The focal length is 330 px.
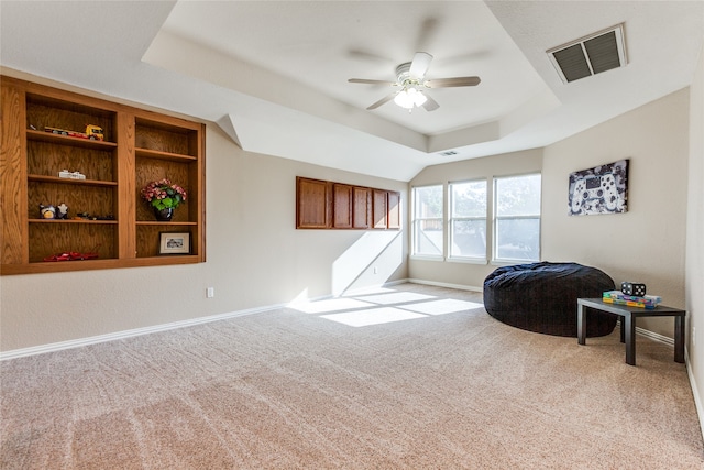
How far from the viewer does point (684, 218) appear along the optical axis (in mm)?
3230

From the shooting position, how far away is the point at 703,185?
2137mm

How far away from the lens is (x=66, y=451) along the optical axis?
173 cm

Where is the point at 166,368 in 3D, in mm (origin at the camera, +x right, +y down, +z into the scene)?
(-1575, 1131, 2768)

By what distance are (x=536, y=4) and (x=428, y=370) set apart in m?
2.69

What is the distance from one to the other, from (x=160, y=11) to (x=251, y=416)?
271 cm

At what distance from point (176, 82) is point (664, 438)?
448 cm

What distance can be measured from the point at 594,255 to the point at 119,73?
5842 mm

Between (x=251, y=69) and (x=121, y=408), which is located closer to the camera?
(x=121, y=408)

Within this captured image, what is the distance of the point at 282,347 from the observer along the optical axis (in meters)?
3.26

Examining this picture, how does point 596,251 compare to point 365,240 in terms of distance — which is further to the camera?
point 365,240

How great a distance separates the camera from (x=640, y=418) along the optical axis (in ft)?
6.59

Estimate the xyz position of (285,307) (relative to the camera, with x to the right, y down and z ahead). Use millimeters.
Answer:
(-1009, 1100, 4938)

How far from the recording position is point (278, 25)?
8.64 ft

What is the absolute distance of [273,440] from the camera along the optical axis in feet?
5.94

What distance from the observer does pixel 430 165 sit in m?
6.89

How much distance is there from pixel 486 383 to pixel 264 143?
3933 mm

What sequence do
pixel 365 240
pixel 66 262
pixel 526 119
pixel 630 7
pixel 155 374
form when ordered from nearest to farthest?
1. pixel 630 7
2. pixel 155 374
3. pixel 66 262
4. pixel 526 119
5. pixel 365 240

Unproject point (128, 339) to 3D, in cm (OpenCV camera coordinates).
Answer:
(-240, 112, 349)

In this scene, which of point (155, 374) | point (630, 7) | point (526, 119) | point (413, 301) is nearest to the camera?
point (630, 7)

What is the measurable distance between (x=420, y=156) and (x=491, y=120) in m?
1.44

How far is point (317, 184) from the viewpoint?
5.50m

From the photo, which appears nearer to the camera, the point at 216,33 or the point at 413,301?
the point at 216,33
